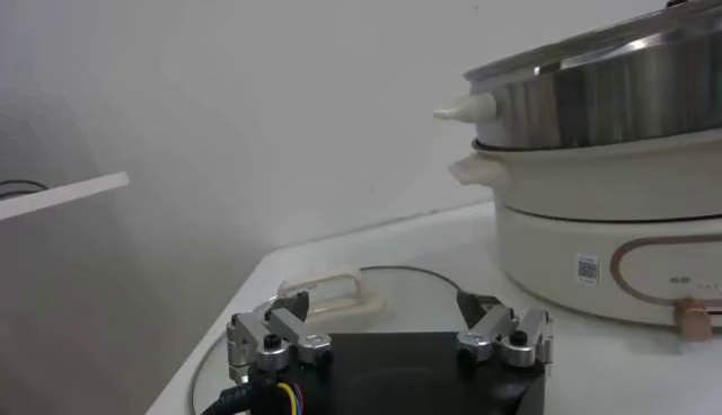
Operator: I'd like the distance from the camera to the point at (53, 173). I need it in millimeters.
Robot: ~683 millimeters
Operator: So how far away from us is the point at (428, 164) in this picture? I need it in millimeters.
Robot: ~669 millimeters
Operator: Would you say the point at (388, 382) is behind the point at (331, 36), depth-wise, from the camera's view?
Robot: No
